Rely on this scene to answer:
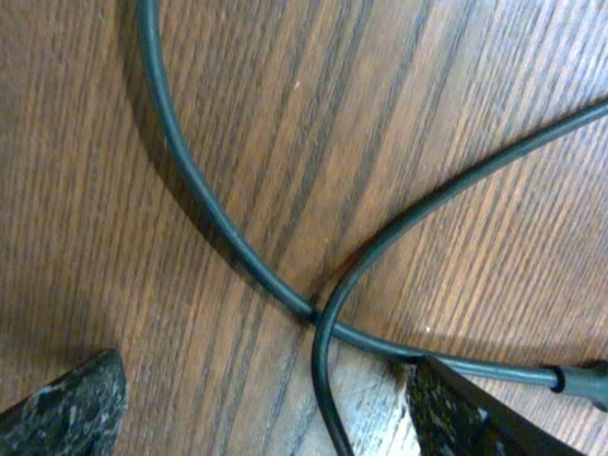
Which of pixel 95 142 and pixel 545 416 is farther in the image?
pixel 545 416

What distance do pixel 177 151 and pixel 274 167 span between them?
2.1cm

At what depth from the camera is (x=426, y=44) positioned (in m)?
0.088

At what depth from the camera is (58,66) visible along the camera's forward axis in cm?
8.2

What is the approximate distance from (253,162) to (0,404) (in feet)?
0.285

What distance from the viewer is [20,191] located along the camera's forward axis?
0.283 ft

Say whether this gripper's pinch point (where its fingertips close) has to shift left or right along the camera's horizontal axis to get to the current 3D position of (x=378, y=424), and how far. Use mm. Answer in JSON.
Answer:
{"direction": "right", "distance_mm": 26}

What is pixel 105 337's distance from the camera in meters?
0.095

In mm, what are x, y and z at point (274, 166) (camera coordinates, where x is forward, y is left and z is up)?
(90, 7, 13)

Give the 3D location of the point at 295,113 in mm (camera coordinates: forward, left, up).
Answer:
(89, 2, 25)

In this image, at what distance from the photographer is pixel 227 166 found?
0.089 meters

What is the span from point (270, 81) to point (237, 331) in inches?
2.26

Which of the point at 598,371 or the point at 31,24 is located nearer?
the point at 31,24

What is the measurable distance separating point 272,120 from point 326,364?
0.056 metres

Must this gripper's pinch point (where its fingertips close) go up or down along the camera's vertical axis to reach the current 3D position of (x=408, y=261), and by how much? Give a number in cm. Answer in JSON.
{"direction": "up", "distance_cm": 2.6}

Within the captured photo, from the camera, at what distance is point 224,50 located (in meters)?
0.085

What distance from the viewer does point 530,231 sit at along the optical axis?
0.099m

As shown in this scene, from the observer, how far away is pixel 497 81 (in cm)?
9.1

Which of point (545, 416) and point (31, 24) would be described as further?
point (545, 416)

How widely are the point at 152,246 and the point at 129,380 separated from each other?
0.035m

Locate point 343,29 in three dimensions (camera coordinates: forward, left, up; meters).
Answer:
(0.086, -0.008, 0.041)

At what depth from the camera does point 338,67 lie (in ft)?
0.287

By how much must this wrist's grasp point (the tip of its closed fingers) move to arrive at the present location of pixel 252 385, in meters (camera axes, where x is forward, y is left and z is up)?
(0.006, 0.005, -0.005)

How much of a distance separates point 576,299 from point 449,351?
0.109 ft

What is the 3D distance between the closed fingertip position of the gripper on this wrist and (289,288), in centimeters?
2.0
